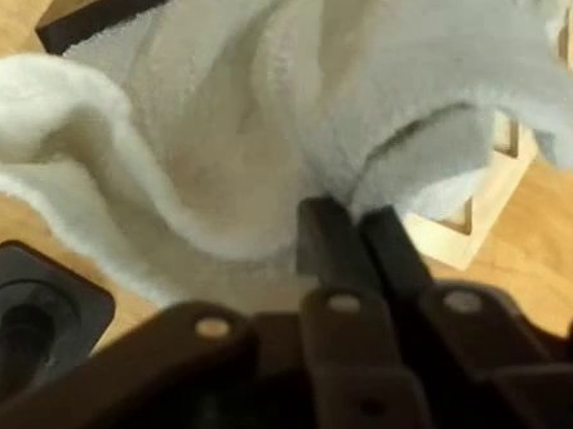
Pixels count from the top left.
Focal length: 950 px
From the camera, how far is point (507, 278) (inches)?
Approx. 21.6 in.
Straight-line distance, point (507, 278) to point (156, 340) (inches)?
Approx. 17.8 in.
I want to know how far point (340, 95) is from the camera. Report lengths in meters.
Approx. 0.166 m.
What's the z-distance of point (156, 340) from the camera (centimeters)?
Approx. 11.7 cm.
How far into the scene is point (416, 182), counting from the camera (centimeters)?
Approx. 16.4 cm.
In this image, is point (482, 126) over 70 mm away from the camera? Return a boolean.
True
